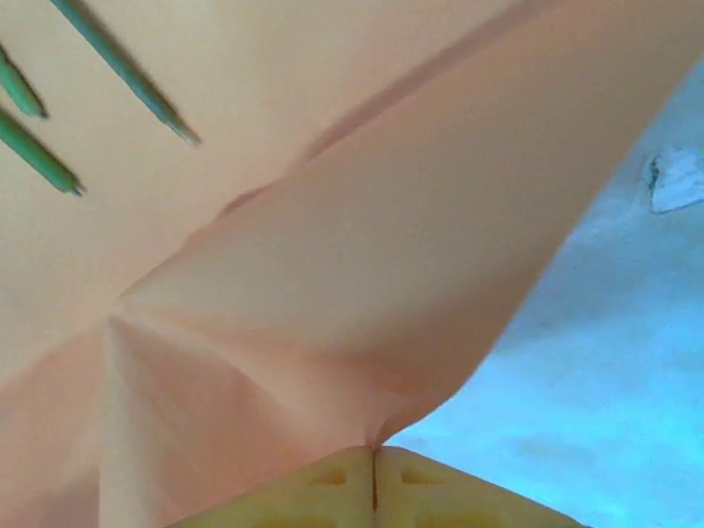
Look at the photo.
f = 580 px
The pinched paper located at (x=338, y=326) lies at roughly 0.13 metres from the camera.
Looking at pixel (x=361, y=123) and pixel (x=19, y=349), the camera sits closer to pixel (x=361, y=123).
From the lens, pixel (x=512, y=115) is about 0.10 metres away.
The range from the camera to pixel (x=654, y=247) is 0.11 metres.
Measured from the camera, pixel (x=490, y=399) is 0.15 metres away.
